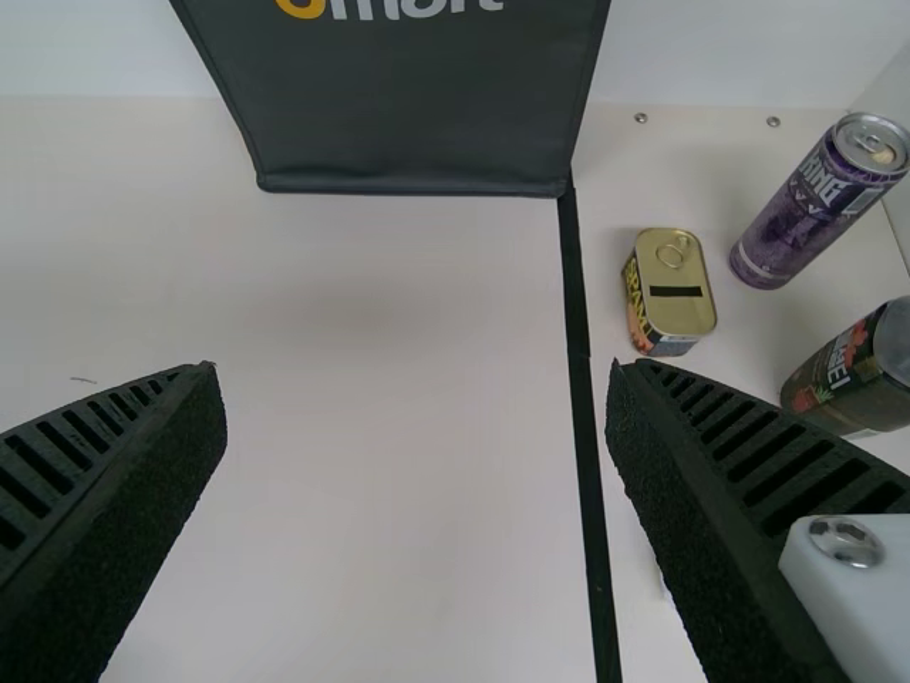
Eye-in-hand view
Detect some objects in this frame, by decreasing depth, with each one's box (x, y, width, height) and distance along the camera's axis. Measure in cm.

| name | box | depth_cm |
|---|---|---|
| yellow rectangular tin can | [623, 228, 94, 129] | 44.4 |
| black fabric bin | [171, 0, 438, 196] | 43.9 |
| purple beverage can | [729, 112, 181, 177] | 37.2 |

